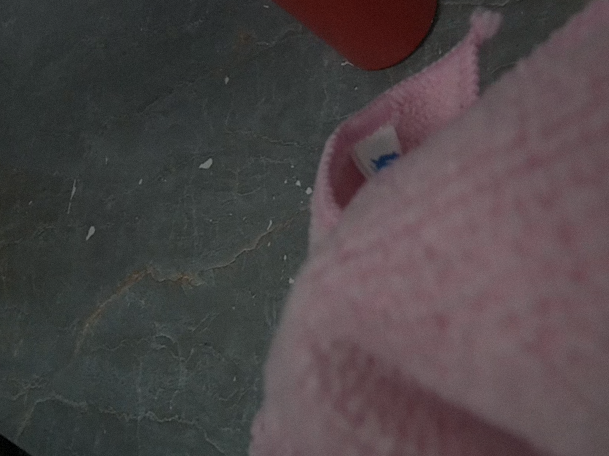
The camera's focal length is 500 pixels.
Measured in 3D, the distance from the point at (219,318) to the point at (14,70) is 15.4 in.
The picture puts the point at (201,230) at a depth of 12.9 in.
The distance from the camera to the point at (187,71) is 14.5 in.
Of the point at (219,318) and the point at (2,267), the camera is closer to the point at (219,318).
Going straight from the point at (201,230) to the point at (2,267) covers 9.1 in.
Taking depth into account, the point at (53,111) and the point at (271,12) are 9.8 in apart.
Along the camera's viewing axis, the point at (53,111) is 18.8 in out.
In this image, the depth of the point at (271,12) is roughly 12.7 in.
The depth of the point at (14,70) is 21.5 in.
